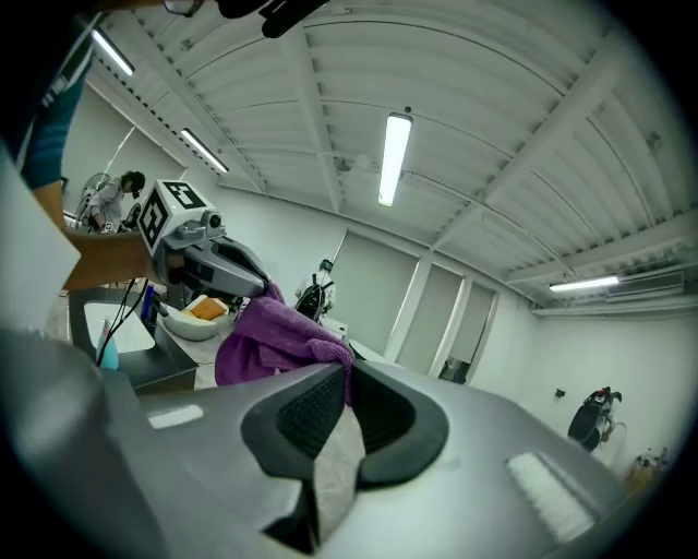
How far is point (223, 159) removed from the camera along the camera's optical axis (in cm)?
269.5

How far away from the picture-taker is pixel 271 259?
332.5 cm

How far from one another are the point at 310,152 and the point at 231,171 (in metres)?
2.814

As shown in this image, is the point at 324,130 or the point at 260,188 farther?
the point at 260,188

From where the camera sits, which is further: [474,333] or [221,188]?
[221,188]

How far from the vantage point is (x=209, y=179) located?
3.362 metres

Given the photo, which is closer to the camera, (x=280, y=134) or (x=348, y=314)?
(x=280, y=134)

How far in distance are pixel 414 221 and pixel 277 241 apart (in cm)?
279.5

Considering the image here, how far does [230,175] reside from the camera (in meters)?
3.342

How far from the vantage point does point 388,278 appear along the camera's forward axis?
322.5 cm

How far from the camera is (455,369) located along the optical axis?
287.2cm

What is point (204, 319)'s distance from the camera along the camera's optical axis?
1.843m

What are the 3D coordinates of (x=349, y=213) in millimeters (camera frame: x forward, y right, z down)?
(3094, 54, -1268)

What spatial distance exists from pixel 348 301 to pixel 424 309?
152.1 cm

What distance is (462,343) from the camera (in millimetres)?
2930

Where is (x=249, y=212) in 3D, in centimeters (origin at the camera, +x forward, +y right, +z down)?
(352.8, -237.7, -161.1)

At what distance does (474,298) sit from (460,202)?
2.276m

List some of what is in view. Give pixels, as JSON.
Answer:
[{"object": "white ribbed ceiling", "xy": [491, 121]}]
